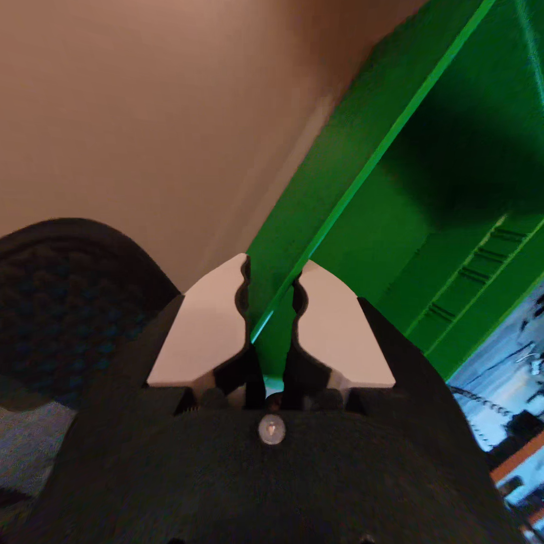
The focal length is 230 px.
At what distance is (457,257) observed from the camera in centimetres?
24.1

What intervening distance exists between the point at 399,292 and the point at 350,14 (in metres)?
0.26

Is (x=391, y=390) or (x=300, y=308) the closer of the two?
(x=391, y=390)

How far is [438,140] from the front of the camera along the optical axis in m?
0.21

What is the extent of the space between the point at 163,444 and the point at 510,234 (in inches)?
11.99

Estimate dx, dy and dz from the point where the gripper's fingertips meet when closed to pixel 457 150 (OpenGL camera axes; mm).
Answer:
(168, 102, -61)

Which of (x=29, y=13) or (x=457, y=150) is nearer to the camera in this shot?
(x=29, y=13)

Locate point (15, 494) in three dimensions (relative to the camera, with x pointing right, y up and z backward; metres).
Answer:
(-0.347, -0.302, -0.309)

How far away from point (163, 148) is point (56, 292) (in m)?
0.12

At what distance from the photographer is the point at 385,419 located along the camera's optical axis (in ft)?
0.18

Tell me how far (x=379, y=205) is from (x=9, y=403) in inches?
18.62

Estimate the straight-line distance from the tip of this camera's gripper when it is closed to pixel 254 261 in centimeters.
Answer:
3.0

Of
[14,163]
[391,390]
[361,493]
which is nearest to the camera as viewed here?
[361,493]

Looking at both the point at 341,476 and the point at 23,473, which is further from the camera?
the point at 23,473

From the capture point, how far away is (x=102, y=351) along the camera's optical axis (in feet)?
0.58

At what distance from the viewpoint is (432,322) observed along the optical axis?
23.9 centimetres

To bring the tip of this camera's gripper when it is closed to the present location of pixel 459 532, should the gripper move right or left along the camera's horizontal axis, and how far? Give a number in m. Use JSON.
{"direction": "right", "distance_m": 0.031}

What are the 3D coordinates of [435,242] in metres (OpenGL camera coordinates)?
(0.189, 0.034, -0.264)

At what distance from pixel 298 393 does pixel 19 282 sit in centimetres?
20.4

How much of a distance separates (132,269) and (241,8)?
18.0 centimetres

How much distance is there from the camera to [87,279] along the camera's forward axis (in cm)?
15.4

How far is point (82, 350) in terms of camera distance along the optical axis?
0.17m

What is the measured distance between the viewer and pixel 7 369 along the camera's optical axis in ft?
0.53

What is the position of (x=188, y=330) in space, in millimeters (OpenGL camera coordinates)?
(-29, -20, -78)

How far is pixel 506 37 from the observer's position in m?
0.12

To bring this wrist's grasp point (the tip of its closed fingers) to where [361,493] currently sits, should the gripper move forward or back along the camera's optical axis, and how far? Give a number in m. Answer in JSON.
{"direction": "back", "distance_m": 0.103}

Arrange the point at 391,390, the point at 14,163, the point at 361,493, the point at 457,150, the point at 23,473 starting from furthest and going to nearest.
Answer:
the point at 23,473 → the point at 457,150 → the point at 14,163 → the point at 391,390 → the point at 361,493
